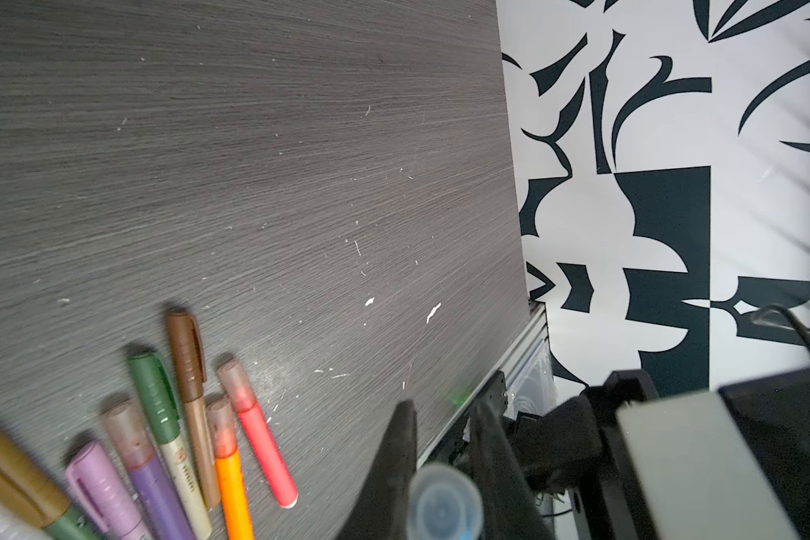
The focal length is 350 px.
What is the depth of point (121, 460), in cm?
21.3
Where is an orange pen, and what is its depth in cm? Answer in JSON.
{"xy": [234, 498], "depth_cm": 25.5}
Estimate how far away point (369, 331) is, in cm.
36.9
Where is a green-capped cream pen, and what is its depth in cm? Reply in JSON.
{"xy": [152, 396], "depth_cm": 21.8}
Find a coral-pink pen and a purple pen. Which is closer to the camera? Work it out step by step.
Coral-pink pen: at (266, 456), depth ~ 27.3 cm
Purple pen: at (160, 498), depth ~ 22.1 cm
Compare the depths: 22.1 < 27.3
Closer: purple pen
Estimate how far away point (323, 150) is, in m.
0.321
